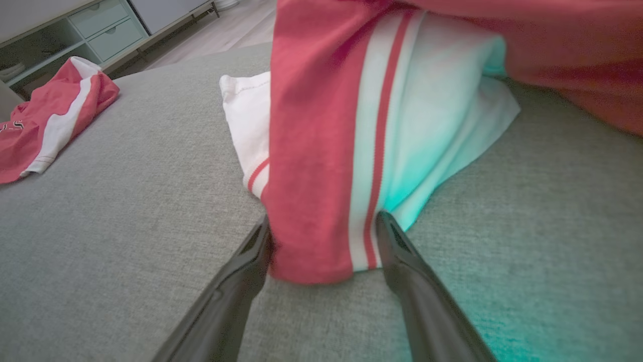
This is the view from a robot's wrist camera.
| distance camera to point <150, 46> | 2.052 meters |
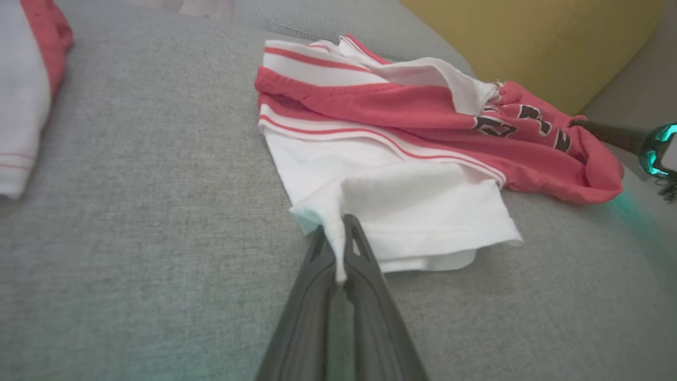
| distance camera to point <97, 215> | 0.089 meters |
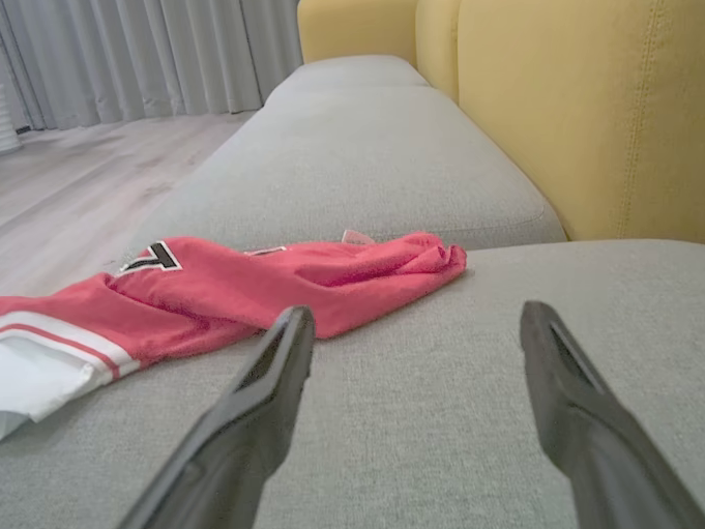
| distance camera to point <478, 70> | 1.174 meters |
